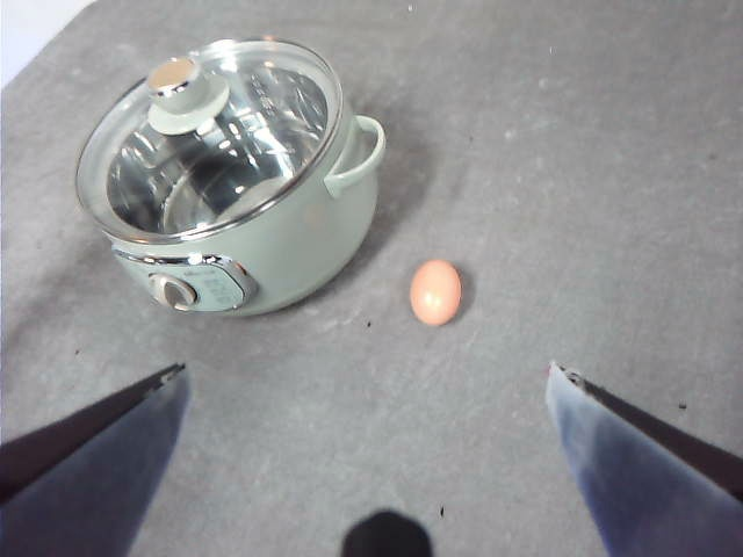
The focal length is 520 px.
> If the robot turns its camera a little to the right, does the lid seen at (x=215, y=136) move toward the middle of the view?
No
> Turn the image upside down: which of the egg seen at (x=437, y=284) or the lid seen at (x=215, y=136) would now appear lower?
The lid
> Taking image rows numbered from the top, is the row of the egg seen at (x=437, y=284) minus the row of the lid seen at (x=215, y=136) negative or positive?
Positive
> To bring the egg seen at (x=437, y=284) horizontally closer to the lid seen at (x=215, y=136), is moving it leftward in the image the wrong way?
No
